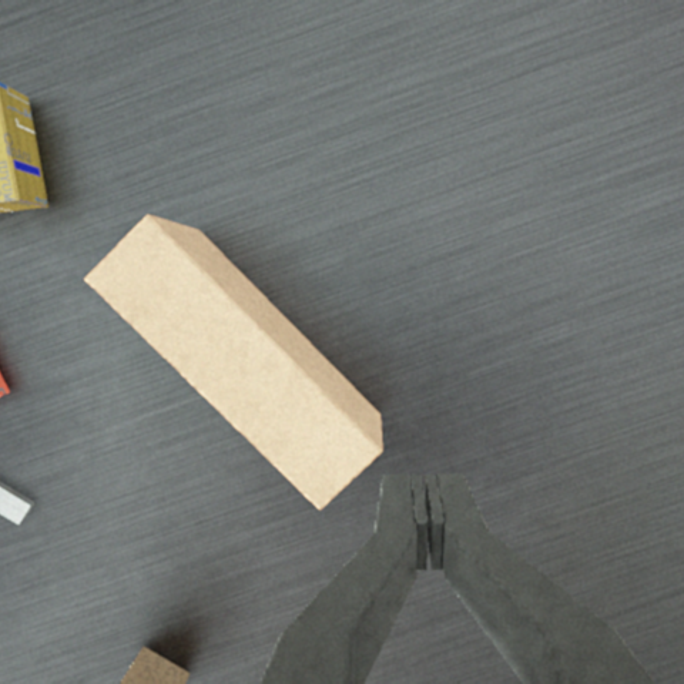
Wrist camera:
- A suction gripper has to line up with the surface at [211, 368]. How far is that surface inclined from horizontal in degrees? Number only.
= 0
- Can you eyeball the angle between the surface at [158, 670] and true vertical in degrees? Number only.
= 0
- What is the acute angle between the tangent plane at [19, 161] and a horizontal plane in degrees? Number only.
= 89
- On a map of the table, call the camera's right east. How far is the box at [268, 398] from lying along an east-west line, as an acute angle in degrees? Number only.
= 46
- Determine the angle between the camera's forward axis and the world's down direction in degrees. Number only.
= 7
